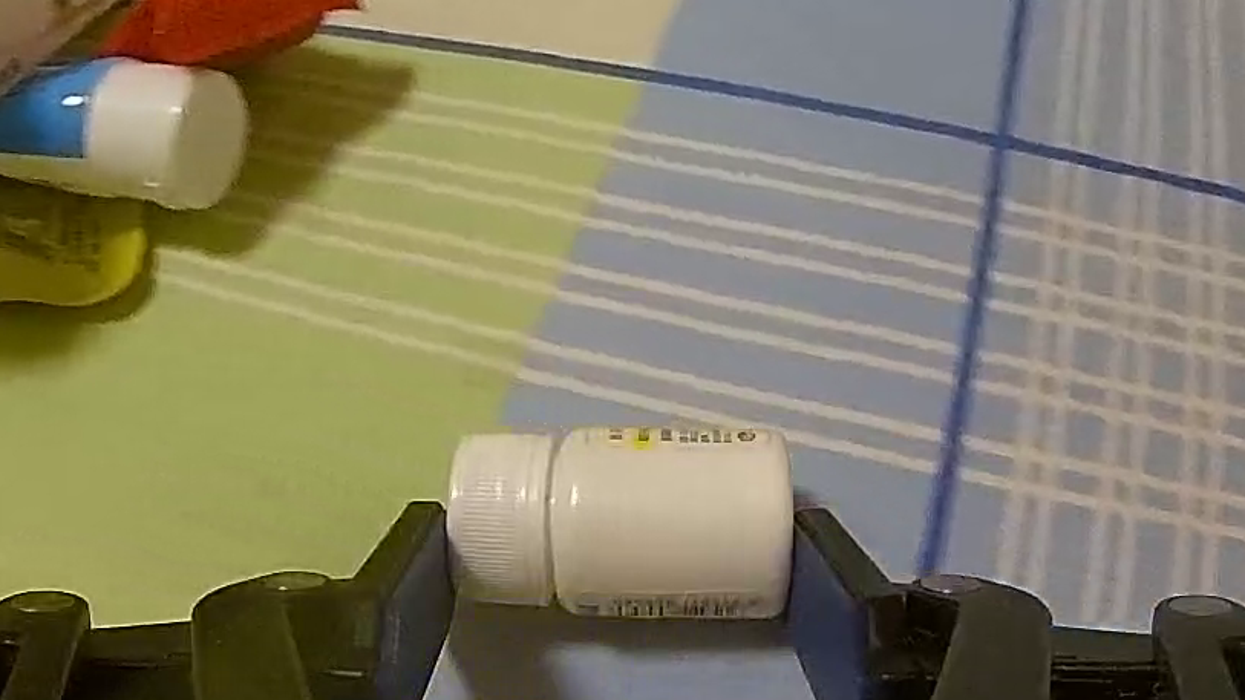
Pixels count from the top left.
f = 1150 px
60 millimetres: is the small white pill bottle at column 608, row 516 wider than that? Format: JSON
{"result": false}
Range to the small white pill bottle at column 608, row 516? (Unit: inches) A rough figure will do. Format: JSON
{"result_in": 5}
